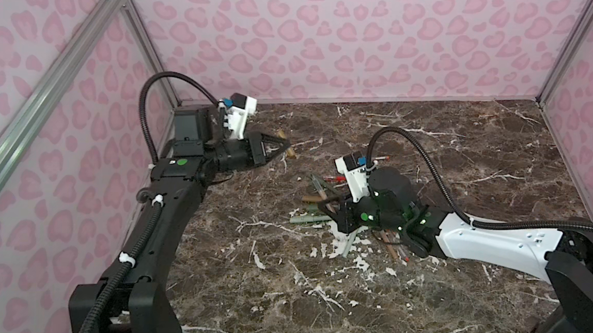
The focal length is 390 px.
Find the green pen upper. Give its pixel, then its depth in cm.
(343, 194), 75.4 cm
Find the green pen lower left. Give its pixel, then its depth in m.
(304, 218), 0.963 m
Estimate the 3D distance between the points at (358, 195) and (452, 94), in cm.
66.6
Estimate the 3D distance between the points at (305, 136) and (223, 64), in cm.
32.8
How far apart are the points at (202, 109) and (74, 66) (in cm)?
33.5
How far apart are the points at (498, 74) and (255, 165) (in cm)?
85.5
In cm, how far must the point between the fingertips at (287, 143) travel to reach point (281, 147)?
2.4
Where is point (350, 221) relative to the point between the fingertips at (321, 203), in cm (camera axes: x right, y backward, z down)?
6.1, 8.4, 1.9
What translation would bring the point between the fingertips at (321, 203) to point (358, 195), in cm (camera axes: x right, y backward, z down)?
7.5, 7.4, -2.8
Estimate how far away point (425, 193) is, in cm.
101.8
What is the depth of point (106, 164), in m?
0.94
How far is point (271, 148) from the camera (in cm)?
111.9
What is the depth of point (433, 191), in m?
1.02
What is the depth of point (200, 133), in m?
0.65
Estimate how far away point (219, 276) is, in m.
0.88
